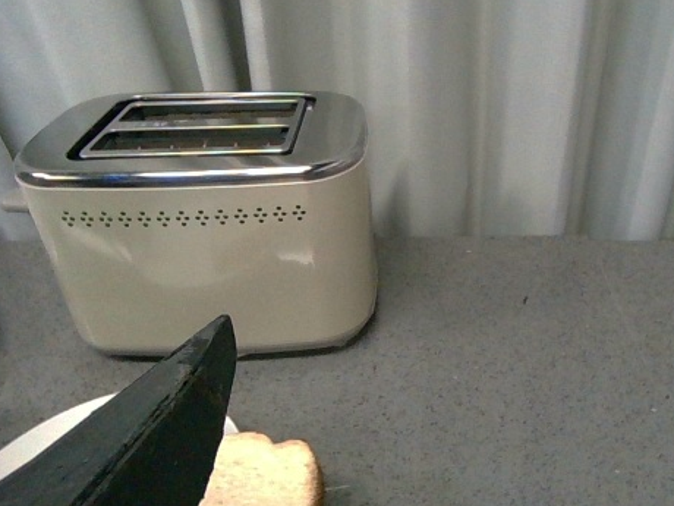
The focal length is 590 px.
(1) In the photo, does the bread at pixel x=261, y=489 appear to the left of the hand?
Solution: Yep.
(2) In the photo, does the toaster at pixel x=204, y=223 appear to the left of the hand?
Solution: Yep.
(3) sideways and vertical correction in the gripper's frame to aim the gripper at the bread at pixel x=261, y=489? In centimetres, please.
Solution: Left by 9.1 centimetres and down by 22.1 centimetres.
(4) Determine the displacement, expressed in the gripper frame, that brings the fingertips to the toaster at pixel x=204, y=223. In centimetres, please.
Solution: Left by 15.7 centimetres, down by 14.9 centimetres and forward by 26.9 centimetres.
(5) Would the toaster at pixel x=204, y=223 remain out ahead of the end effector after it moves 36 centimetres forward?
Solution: Nope.
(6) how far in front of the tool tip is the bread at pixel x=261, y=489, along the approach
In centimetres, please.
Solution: About 11.7 centimetres.
